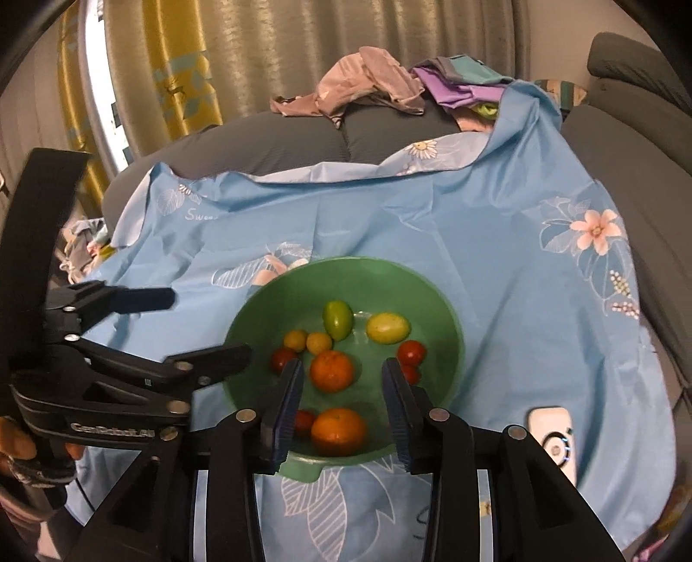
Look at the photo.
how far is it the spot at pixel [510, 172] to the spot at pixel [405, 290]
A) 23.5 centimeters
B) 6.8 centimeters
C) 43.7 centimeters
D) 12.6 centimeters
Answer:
C
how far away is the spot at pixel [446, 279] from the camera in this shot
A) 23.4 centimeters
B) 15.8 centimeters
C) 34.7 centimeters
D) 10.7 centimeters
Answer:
C
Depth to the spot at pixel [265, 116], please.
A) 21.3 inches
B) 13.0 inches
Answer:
A
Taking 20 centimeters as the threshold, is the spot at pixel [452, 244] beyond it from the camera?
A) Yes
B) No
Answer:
A
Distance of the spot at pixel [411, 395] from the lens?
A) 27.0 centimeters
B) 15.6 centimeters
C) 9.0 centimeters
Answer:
C
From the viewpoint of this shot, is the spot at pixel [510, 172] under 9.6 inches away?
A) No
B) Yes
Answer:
A
